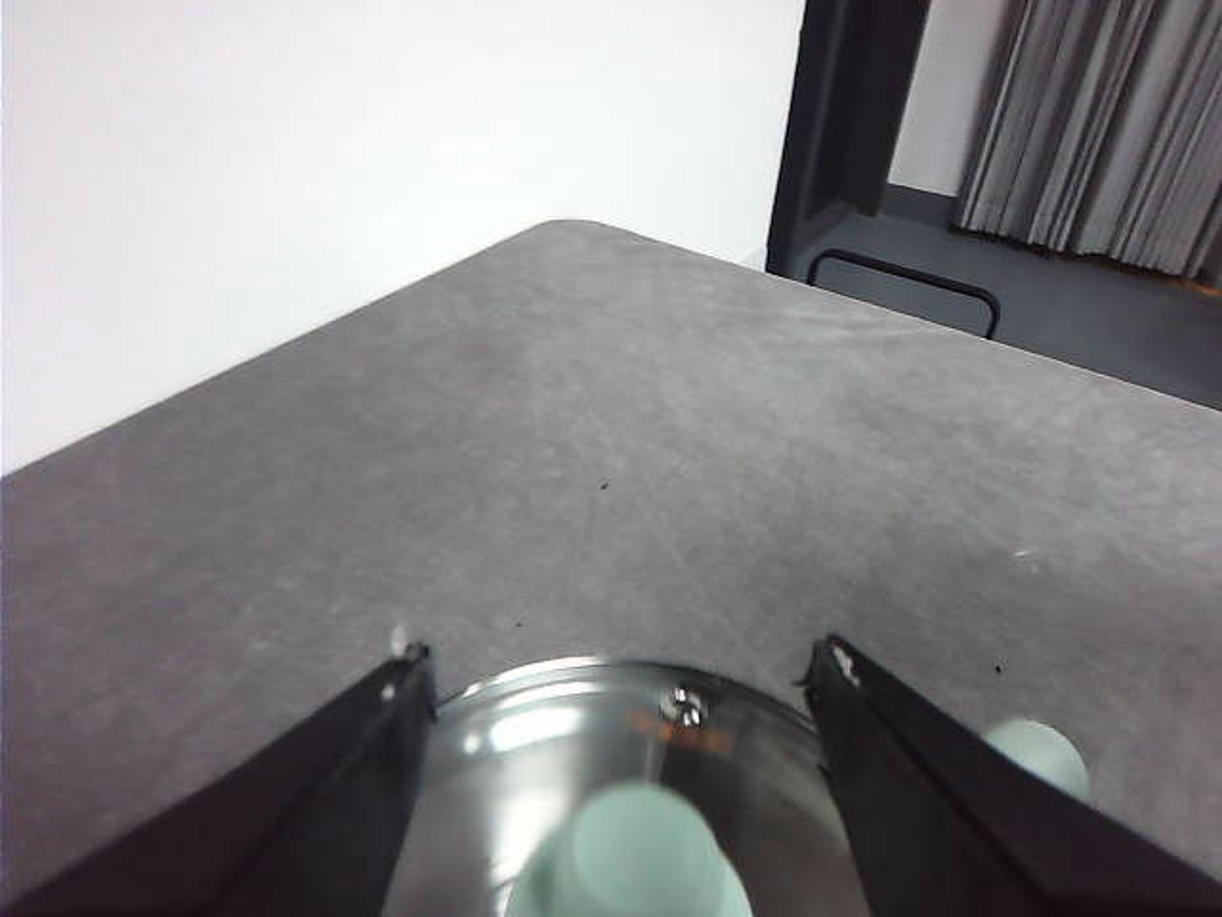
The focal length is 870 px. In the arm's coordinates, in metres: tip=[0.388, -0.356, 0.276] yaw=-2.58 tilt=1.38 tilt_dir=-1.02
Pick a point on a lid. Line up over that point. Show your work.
Lid: pixel (571, 736)
Where the gripper would land: (629, 896)
Offset right in the image ≈ -0.015 m
Offset up in the image ≈ 0.079 m
Image right, in the arm's axes = (cos(yaw), sin(yaw)) = (cos(-2.58), sin(-2.58)) = (-0.846, -0.533)
Image up, in the arm's axes = (-sin(yaw), cos(yaw)) = (0.533, -0.846)
Move = offset right * image right + offset up * image up = -0.015 * (-0.846, -0.533) + 0.079 * (0.533, -0.846) = (0.055, -0.059) m
Goal = tip + move = (0.388, -0.356) + (0.055, -0.059) = (0.443, -0.415) m
Length of the move = sqrt(0.055^2 + (-0.059)^2) = 0.081 m
Already lined up (within 0.02 m)? 0.081 >= 0.02, so no
